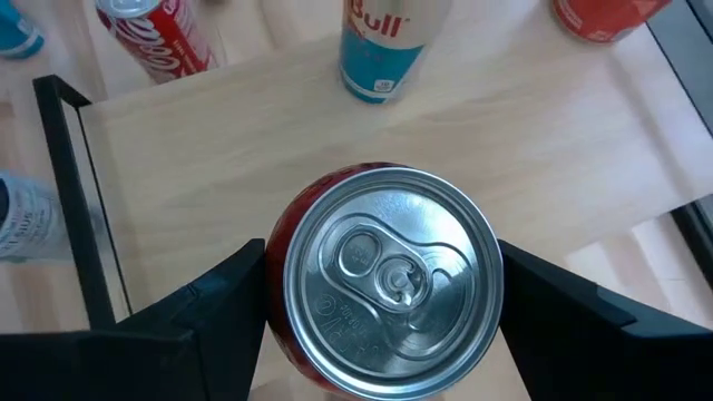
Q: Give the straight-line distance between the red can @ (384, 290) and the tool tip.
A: 21mm
